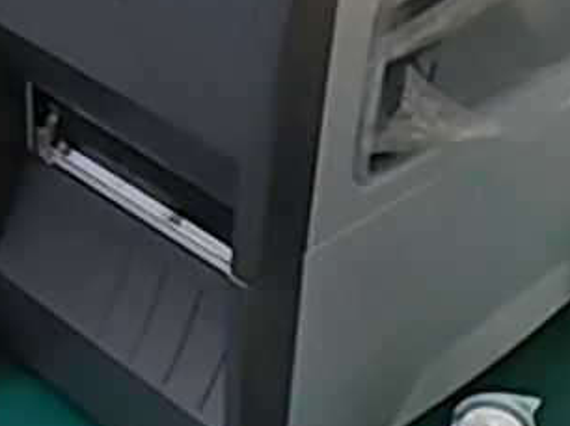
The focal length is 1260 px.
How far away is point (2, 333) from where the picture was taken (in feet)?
2.26

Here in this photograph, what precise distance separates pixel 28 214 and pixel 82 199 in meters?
0.04

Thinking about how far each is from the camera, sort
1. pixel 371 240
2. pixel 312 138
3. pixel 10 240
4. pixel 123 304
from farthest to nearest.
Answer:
pixel 10 240
pixel 123 304
pixel 371 240
pixel 312 138

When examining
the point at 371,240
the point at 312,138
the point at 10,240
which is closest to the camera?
the point at 312,138

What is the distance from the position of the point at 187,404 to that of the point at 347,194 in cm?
12.5

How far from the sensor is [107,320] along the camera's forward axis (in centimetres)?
56.2

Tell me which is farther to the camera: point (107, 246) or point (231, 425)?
point (107, 246)

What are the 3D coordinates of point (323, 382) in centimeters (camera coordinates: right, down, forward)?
(1.6, 7.1, 53.3)

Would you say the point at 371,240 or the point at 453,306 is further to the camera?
the point at 453,306

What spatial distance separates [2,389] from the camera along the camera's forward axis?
0.65m

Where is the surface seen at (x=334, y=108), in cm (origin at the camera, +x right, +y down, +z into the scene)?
(1.7, -3.5, 42.8)

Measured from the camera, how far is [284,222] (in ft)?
1.46

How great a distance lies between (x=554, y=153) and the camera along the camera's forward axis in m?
0.59

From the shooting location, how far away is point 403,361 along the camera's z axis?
0.58 meters

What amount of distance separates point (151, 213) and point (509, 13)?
0.23 m

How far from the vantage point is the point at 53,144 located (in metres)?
0.62

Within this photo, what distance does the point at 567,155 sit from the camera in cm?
60.3

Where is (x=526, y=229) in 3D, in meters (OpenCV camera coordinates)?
(0.117, 0.008, 0.617)

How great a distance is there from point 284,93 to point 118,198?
0.20 m

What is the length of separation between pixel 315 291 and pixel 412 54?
10.4 centimetres

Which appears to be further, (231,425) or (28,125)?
(28,125)

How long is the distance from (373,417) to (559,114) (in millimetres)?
163

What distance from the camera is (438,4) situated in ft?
1.46
